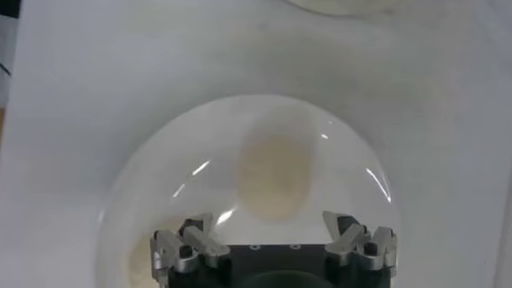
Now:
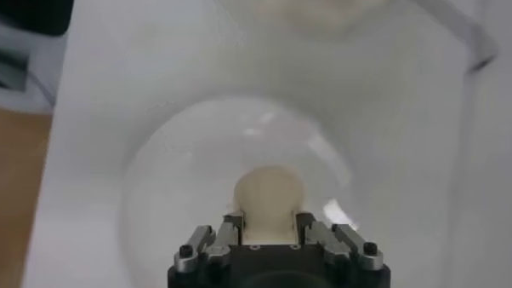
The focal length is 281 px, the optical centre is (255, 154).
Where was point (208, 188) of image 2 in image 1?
[212, 211]
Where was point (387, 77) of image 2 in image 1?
[429, 67]
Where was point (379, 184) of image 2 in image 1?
[418, 198]
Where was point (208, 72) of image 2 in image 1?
[210, 62]
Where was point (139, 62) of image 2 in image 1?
[118, 48]
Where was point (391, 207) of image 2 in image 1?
[431, 225]
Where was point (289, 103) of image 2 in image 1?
[312, 101]
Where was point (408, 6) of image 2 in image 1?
out of view
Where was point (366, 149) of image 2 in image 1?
[403, 157]
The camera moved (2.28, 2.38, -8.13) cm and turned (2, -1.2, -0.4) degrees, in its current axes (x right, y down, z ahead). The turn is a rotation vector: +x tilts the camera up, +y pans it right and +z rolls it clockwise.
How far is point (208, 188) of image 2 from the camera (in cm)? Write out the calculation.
Same point in image 1: (212, 211)
Lens distortion: small
With the camera's turn undone = (212, 211) rotated by (-2, 1.2, 0.4) degrees = (217, 221)
Shift in y = 221 - 188 = 33 px
Pixels from centre = 221 - 154 = 67 px
Depth = (focal length * move down - pixels from centre * move ahead) / shift = (281 * 2.38 - 67 * (-8.13)) / 33 = (668.78 - (-544.71)) / 33 = 1213.49 / 33 = 36.8 cm
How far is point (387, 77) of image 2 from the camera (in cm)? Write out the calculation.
Same point in image 1: (429, 67)
Lens distortion: small
With the camera's turn undone = (429, 67) rotated by (-2, 1.2, 0.4) degrees = (436, 78)
Shift in x = 436 - 387 = 49 px
Pixels from centre = 436 - 255 = 181 px
Depth = (focal length * move right - pixels from centre * move ahead) / shift = (281 * 2.28 - 181 * (-8.13)) / 49 = (640.68 - (-1471.53)) / 49 = 2112.21 / 49 = 43.1 cm
